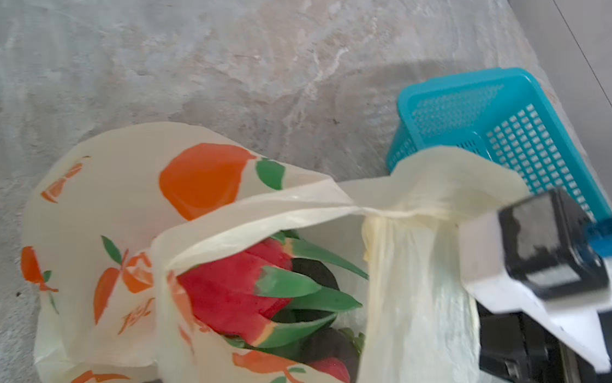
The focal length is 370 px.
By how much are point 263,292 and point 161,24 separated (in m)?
0.340

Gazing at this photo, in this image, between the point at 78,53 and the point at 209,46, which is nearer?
the point at 78,53

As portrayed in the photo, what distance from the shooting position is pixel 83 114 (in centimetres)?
37.9

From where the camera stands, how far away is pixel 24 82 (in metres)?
0.373

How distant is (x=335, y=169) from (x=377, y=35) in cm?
23.7

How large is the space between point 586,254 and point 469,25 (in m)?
0.631

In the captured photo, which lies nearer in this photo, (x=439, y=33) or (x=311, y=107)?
(x=311, y=107)

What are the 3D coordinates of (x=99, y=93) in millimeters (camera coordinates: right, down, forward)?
(-204, -93, 390)

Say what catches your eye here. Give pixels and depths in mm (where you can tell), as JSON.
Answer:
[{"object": "dragon fruit", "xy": [228, 290]}, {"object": "fruits", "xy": [279, 313], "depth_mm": 265}]

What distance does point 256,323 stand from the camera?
0.249 meters

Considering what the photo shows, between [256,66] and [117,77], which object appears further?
[256,66]

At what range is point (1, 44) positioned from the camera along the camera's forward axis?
37.8 cm

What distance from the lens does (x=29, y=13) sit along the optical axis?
15.62 inches

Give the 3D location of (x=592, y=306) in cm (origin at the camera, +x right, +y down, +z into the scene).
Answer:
(11.7, 4.4, 13.8)

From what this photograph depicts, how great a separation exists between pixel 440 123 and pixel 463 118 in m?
0.048

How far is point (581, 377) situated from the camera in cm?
17.6

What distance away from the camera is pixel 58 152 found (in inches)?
14.25

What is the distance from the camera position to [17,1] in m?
0.397
